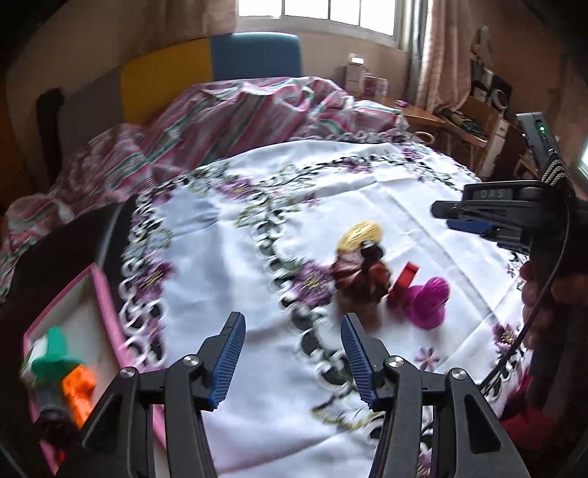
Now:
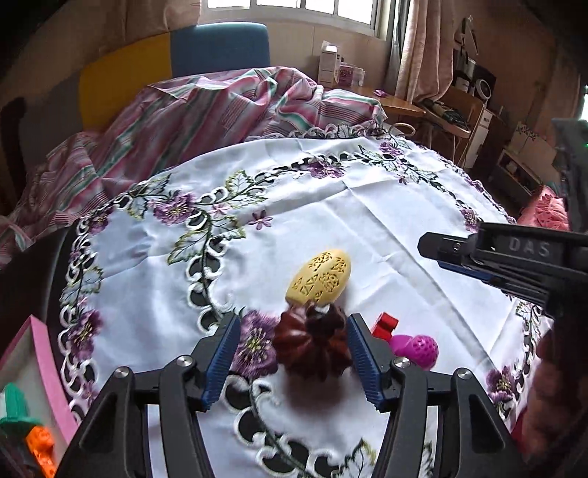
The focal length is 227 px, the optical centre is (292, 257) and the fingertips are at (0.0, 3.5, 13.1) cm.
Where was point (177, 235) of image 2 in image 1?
[242, 207]
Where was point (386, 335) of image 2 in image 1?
[410, 275]
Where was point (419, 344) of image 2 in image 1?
[435, 281]
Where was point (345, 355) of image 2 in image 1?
[382, 285]
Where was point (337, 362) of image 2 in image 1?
[377, 289]
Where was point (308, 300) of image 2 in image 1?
[353, 249]
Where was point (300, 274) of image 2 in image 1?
[346, 234]
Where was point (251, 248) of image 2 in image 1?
[305, 218]
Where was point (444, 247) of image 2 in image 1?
[447, 207]
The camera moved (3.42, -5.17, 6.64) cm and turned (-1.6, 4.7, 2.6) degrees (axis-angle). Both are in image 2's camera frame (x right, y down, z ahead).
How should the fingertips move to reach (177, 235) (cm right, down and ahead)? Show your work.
In image 1: (242, 207)
Lens distortion: too large to triangulate
Depth ≈ 24.1 cm
Right of the camera ≈ -13.4 cm
Down from the camera ≈ -2.5 cm
Offset = (right, down, depth) − fingertips = (-13.4, -2.5, 24.1) − (0.0, 3.5, 13.1) = (-13.4, -6.0, 11.0) cm
Is that point where the fingertips would close? no
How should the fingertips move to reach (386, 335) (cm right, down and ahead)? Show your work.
In image 1: (410, 275)
Lens distortion: too large to triangulate
Depth ≈ 15.4 cm
Right of the camera ≈ 7.2 cm
Down from the camera ≈ 5.9 cm
Offset = (right, down, depth) − fingertips = (7.2, 5.9, 15.4) − (0.0, 3.5, 13.1) = (7.2, 2.4, 2.3) cm
Is that point where the fingertips would close? no
